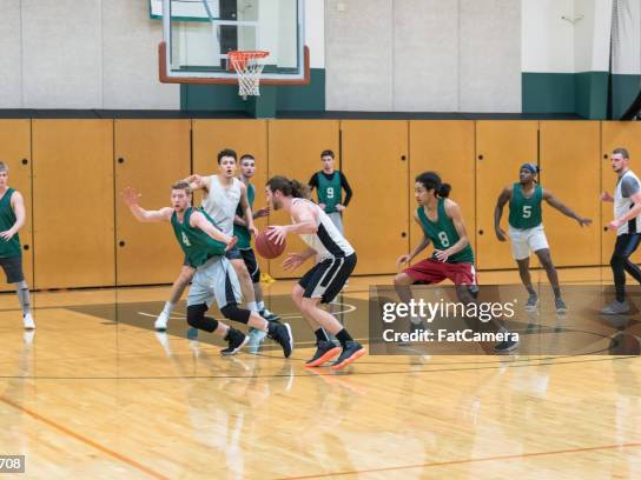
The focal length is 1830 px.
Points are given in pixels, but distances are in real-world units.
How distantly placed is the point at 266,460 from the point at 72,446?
1.22 m

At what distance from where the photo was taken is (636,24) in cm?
3086

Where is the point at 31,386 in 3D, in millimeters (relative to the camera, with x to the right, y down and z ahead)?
(-2065, 1047, 13019)

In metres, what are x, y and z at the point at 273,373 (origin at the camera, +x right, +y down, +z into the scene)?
(-0.35, 1.01, 13.82)

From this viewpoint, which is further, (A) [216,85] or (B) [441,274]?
(A) [216,85]

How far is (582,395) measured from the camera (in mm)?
12154

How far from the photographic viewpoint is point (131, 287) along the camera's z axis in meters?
25.8

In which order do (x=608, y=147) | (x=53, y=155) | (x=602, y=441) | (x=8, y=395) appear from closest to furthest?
(x=602, y=441) < (x=8, y=395) < (x=53, y=155) < (x=608, y=147)

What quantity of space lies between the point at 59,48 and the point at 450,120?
6459mm

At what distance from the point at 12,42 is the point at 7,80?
1.73ft

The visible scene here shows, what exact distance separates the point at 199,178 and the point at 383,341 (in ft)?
7.33

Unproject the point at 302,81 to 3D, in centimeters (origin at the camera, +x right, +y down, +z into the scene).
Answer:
(-25, -217, 2504)

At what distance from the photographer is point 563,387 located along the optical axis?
12676mm

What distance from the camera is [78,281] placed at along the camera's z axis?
2533cm

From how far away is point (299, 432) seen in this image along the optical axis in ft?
34.1

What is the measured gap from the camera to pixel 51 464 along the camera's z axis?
9151 mm

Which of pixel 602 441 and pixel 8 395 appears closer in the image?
pixel 602 441

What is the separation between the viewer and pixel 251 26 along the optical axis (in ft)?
81.2

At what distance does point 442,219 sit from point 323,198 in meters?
9.04

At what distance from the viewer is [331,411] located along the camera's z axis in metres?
11.4

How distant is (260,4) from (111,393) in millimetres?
13091

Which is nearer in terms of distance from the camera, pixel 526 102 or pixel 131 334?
pixel 131 334

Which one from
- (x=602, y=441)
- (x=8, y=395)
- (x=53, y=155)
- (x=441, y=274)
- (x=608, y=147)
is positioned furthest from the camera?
(x=608, y=147)
